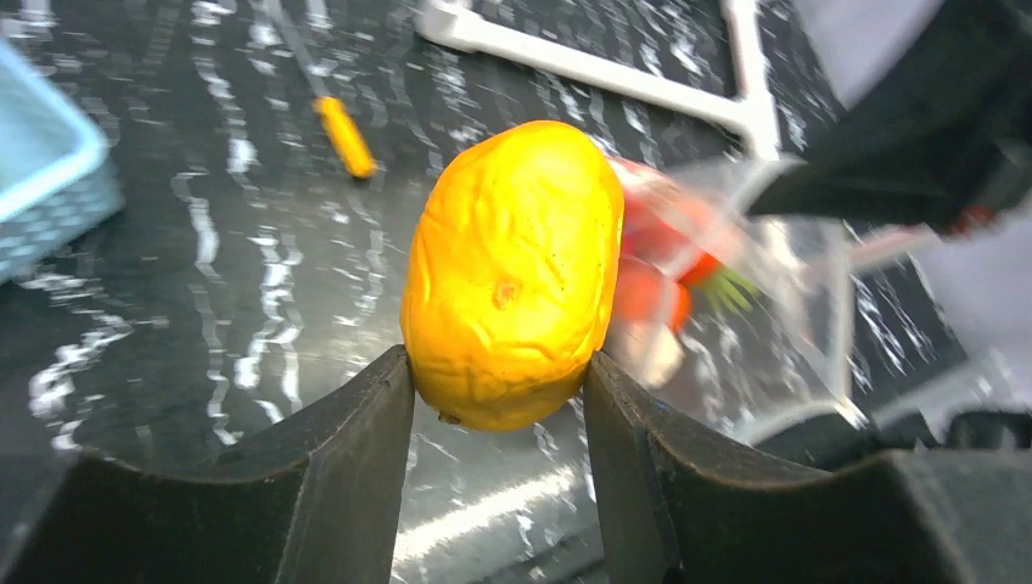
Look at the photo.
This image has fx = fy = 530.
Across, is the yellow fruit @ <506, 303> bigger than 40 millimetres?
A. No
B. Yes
B.
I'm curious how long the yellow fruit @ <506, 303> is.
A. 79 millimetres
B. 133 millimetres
A.
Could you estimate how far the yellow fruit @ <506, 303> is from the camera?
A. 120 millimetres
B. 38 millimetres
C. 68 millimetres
A.
